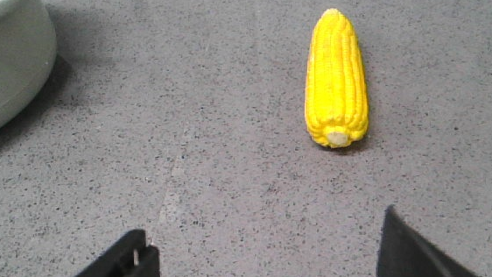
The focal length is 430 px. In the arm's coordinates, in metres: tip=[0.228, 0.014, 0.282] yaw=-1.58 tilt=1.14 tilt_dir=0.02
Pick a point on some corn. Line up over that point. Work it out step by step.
Corn: pixel (336, 104)
Going straight down, the gripper lands: below the image
Gap right in the image ≈ 0.050 m
Gap up in the image ≈ 0.196 m
Image right, in the arm's axes = (cos(yaw), sin(yaw)) = (cos(-1.58), sin(-1.58)) = (-0.009, -1.000)
Image up, in the arm's axes = (-sin(yaw), cos(yaw)) = (1.000, -0.009)
Move = gap right * image right + gap up * image up = 0.050 * (-0.009, -1.000) + 0.196 * (1.000, -0.009) = (0.196, -0.052) m
Goal = tip + move = (0.228, 0.014) + (0.196, -0.052) = (0.424, -0.038) m
Distance to move = sqrt(0.196^2 + (-0.052)^2) = 0.203 m
Lined up before the move (within 0.02 m)? 0.203 >= 0.02, so no
